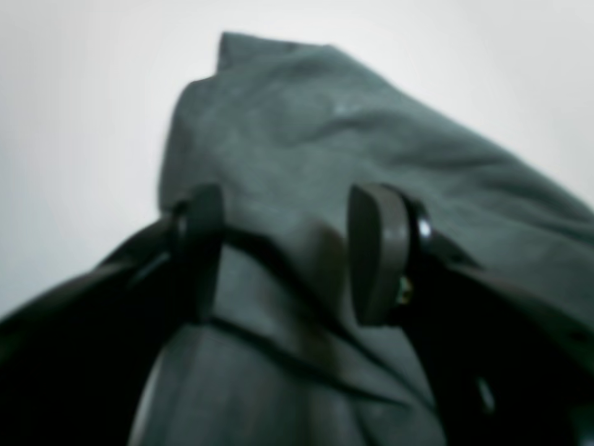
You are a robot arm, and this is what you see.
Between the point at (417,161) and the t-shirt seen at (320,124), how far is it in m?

0.053 meters

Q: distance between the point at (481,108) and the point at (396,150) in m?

0.073 meters

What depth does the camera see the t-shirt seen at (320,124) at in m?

0.174 meters

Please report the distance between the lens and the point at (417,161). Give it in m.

0.172 meters

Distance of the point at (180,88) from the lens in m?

0.171 meters

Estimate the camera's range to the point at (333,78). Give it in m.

0.181 meters

